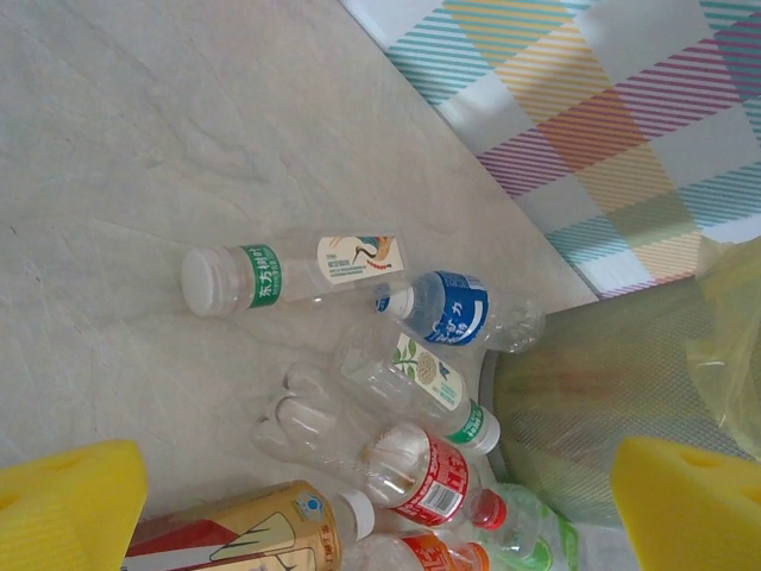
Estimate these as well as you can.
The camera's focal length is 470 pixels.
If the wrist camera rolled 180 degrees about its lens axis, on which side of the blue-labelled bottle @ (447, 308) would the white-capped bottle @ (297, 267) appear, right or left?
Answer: Right.
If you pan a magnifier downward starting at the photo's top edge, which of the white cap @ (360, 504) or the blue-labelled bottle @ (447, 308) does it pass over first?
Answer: The blue-labelled bottle.
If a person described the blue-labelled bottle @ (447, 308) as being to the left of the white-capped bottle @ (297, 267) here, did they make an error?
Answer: Yes.
